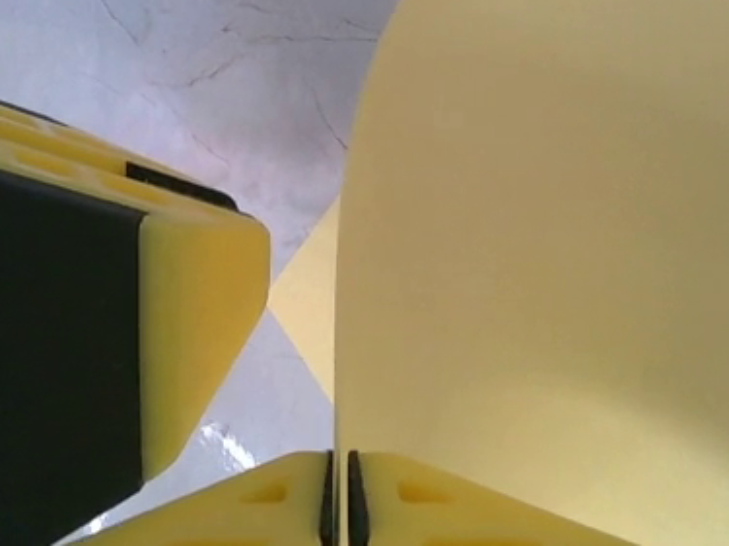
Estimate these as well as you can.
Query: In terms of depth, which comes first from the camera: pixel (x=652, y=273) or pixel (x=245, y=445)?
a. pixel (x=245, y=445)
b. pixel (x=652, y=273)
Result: b. pixel (x=652, y=273)
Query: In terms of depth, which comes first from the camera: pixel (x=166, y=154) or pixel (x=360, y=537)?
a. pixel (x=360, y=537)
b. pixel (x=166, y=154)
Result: a. pixel (x=360, y=537)
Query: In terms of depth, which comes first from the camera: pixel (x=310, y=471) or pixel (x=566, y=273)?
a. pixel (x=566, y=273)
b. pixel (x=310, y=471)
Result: b. pixel (x=310, y=471)
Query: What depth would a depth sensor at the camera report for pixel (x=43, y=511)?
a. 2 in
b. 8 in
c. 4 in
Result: c. 4 in
